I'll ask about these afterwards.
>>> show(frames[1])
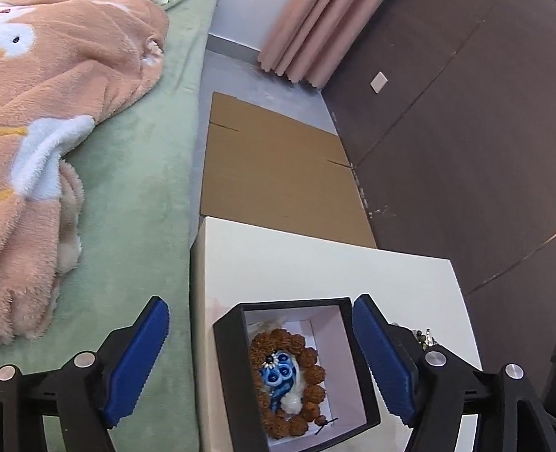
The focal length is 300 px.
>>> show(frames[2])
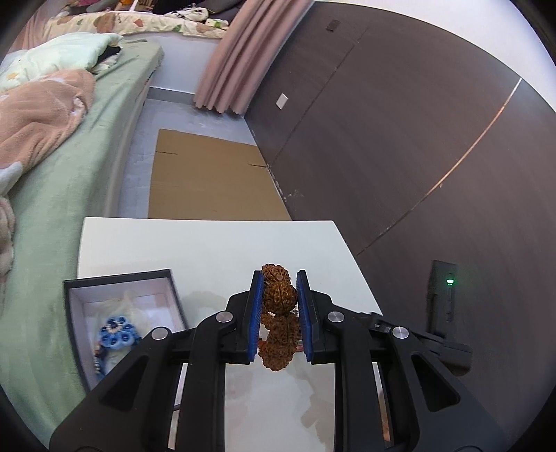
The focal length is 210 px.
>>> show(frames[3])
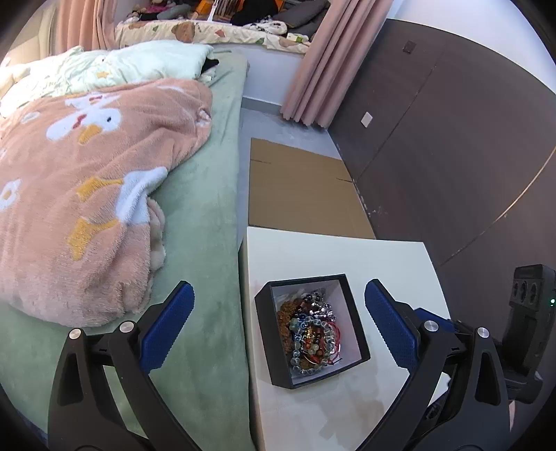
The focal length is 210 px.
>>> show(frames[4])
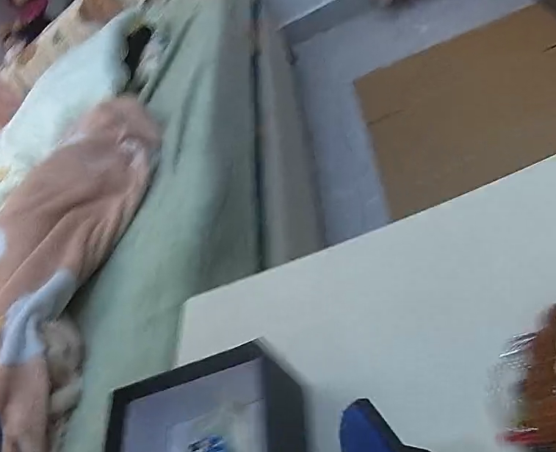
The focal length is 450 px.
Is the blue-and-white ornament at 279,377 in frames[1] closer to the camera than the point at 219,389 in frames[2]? No
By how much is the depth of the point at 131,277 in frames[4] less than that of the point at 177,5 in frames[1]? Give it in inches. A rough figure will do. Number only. 7
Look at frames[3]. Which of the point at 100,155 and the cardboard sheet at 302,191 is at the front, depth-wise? point at 100,155
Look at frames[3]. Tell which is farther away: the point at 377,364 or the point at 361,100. point at 361,100
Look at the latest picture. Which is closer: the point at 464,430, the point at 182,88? point at 464,430
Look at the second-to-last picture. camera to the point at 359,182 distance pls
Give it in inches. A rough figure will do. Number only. 51
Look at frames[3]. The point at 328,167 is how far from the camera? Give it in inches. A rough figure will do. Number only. 54
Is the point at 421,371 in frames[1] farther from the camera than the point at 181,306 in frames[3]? No
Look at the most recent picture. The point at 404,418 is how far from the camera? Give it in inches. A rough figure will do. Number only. 9
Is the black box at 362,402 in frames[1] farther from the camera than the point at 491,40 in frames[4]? No
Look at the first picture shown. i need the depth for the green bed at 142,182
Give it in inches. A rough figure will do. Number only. 11
